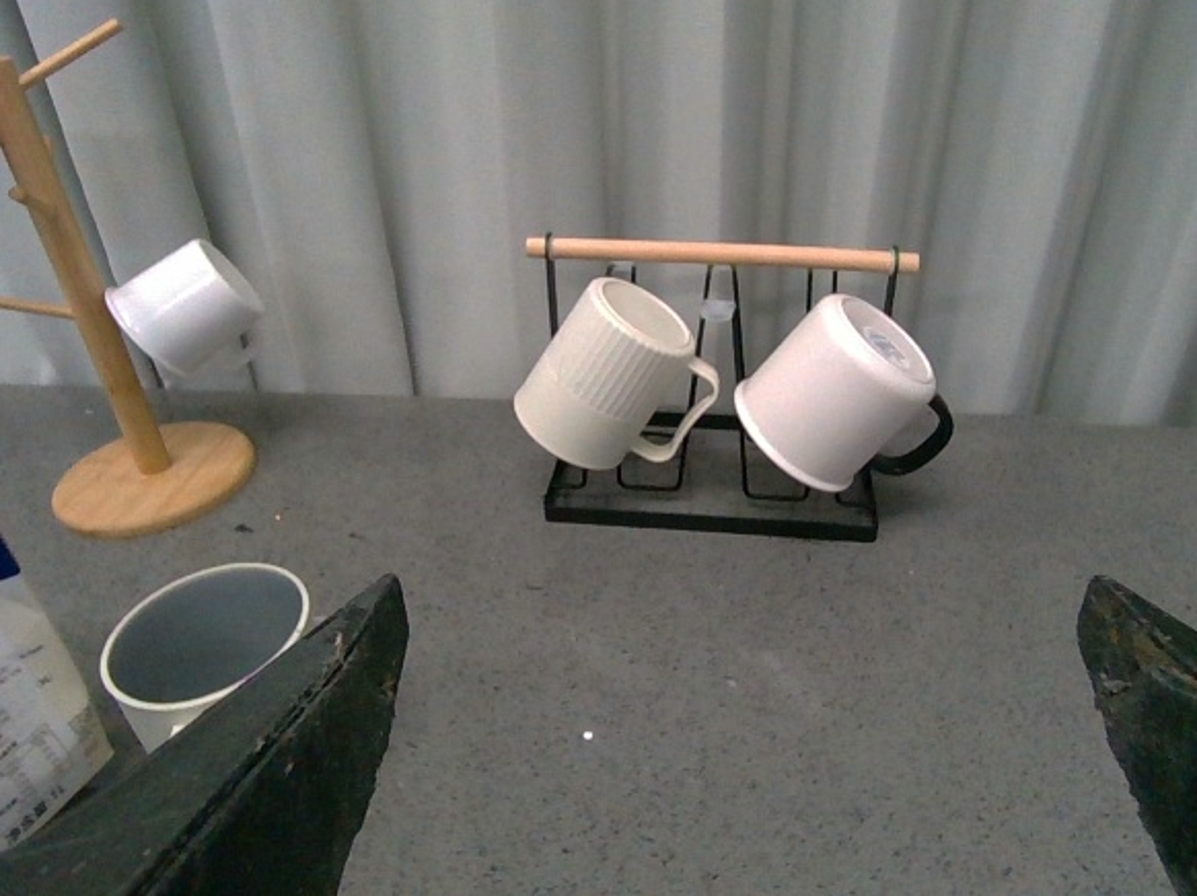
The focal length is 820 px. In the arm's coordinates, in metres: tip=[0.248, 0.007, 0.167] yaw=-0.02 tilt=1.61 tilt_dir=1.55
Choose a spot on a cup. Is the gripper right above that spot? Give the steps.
Cup: at (587, 401)
Spot straight below the gripper: below the picture
Gap right in the picture ≈ -0.058 m
Gap up in the picture ≈ 0.357 m
Picture right, in the arm's axes = (cos(yaw), sin(yaw)) = (cos(-0.02), sin(-0.02)) = (1.000, -0.020)
Picture up, in the arm's axes = (-sin(yaw), cos(yaw)) = (0.020, 1.000)
Move = gap right × picture right + gap up × picture up = -0.058 × (1.000, -0.020) + 0.357 × (0.020, 1.000) = (-0.051, 0.358) m
Target = tip + move = (0.248, 0.007) + (-0.051, 0.358) = (0.197, 0.365) m
Distance to move = √((-0.051)² + 0.358²) = 0.362 m
Lined up (within 0.02 m)? 0.362 ≥ 0.02, so no
